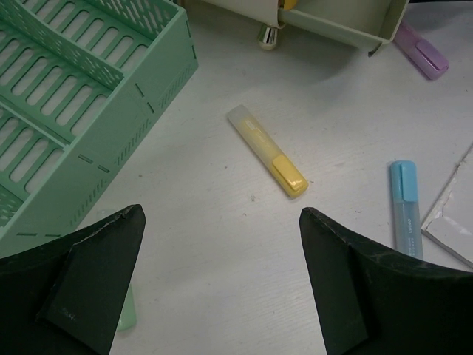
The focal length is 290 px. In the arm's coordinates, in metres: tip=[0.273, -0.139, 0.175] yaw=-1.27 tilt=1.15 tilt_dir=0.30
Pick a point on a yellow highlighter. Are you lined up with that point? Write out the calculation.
Yellow highlighter: pixel (267, 160)
Going straight down, the gripper lands at: (226, 237)
Gap right in the image ≈ 0.043 m
Gap up in the image ≈ 0.079 m
Image right, in the arm's axes = (cos(yaw), sin(yaw)) = (cos(-1.27), sin(-1.27)) = (0.296, -0.955)
Image up, in the arm's axes = (-sin(yaw), cos(yaw)) = (0.955, 0.296)
Move = gap right × image right + gap up × image up = 0.043 × (0.296, -0.955) + 0.079 × (0.955, 0.296) = (0.088, -0.018) m
Goal = tip + move = (0.273, -0.139) + (0.088, -0.018) = (0.361, -0.157) m
Length of the move = √(0.088² + (-0.018)²) = 0.090 m
Lined up (within 0.02 m)? 0.090 ≥ 0.02, so no
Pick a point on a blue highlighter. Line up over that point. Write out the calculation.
Blue highlighter: pixel (406, 207)
Going straight down, the gripper lands at: (226, 237)
Gap right in the image ≈ 0.184 m
Gap up in the image ≈ 0.028 m
Image right, in the arm's axes = (cos(yaw), sin(yaw)) = (cos(-1.27), sin(-1.27)) = (0.296, -0.955)
Image up, in the arm's axes = (-sin(yaw), cos(yaw)) = (0.955, 0.296)
Move = gap right × image right + gap up × image up = 0.184 × (0.296, -0.955) + 0.028 × (0.955, 0.296) = (0.081, -0.167) m
Goal = tip + move = (0.273, -0.139) + (0.081, -0.167) = (0.354, -0.306) m
Length of the move = √(0.081² + (-0.167)²) = 0.186 m
Lined up before the move (within 0.02 m)? 0.186 ≥ 0.02, so no
